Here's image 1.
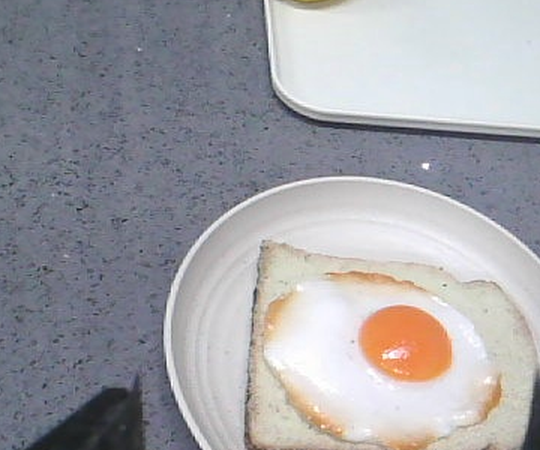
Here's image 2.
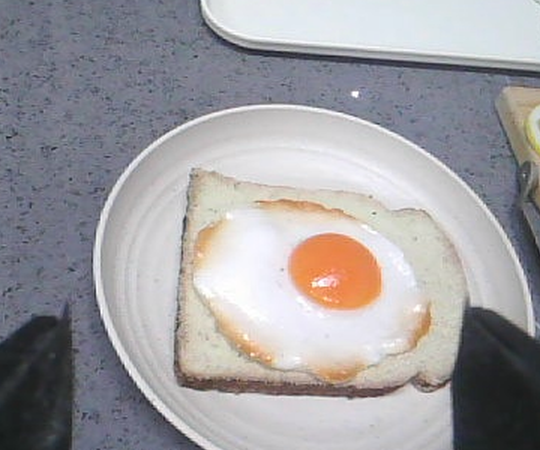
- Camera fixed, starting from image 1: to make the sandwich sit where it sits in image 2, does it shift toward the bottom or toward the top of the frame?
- Toward the top
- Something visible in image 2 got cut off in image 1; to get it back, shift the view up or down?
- Down
